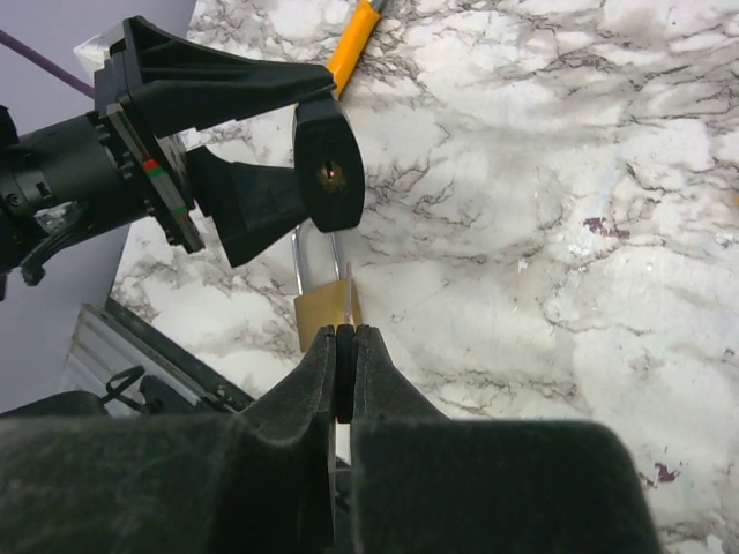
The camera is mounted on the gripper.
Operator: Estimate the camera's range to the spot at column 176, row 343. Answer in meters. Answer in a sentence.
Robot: I'd estimate 0.473 metres.
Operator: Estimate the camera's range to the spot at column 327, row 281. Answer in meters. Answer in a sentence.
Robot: I'd estimate 0.367 metres.
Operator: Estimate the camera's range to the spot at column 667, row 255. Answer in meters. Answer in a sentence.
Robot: I'd estimate 0.237 metres.
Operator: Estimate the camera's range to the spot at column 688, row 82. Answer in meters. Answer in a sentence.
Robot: I'd estimate 0.242 metres.
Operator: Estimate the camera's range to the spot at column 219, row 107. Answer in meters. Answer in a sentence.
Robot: I'd estimate 0.186 metres.
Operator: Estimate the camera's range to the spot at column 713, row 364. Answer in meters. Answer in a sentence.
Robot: I'd estimate 0.220 metres.
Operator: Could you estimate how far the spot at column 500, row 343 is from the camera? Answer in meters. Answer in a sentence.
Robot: The depth is 0.282 metres.
